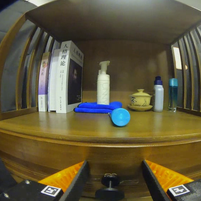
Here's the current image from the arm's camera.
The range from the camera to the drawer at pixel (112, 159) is 13.2 cm.
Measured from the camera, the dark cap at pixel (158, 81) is 37.3 cm away.
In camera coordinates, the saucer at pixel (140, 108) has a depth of 37.0 cm.
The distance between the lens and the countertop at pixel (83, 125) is 20.3 cm.
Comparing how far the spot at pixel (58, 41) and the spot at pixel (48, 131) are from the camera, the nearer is the spot at pixel (48, 131).
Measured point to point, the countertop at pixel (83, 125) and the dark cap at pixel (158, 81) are 31.7 cm apart.
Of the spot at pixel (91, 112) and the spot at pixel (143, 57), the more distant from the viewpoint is the spot at pixel (143, 57).
